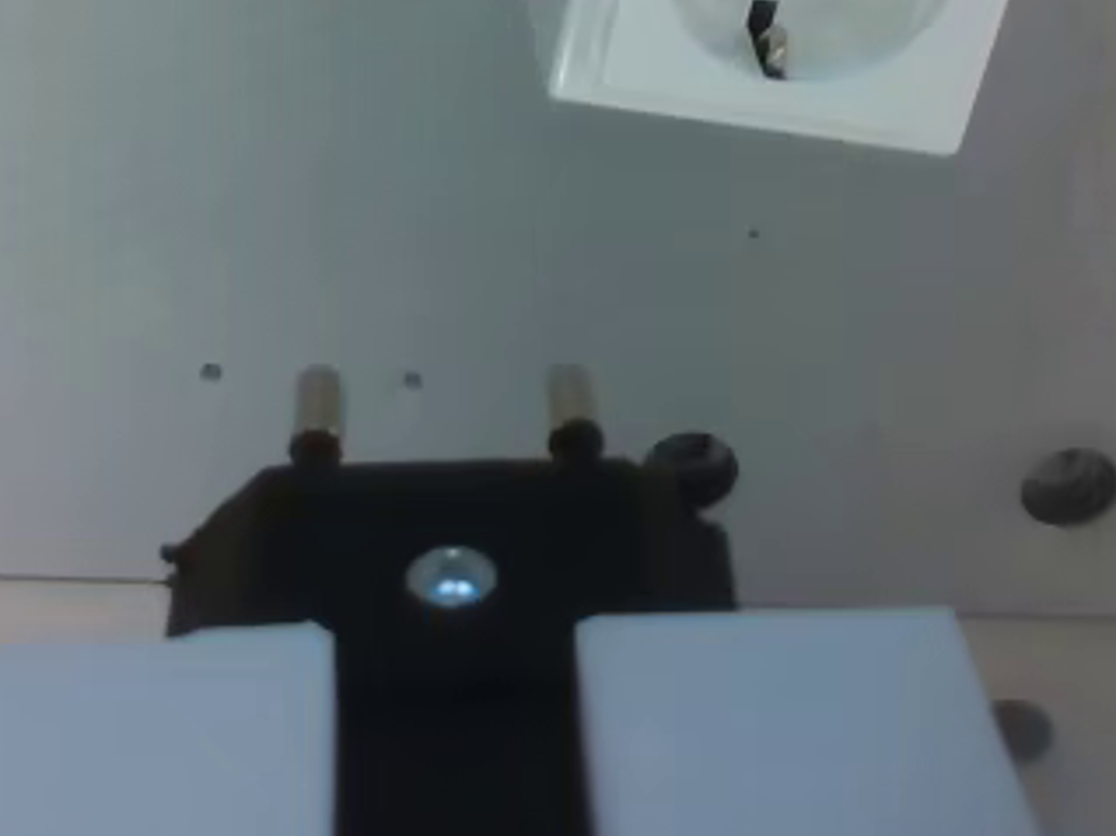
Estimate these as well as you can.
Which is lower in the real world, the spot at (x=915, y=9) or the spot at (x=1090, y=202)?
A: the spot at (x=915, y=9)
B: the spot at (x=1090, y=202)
B
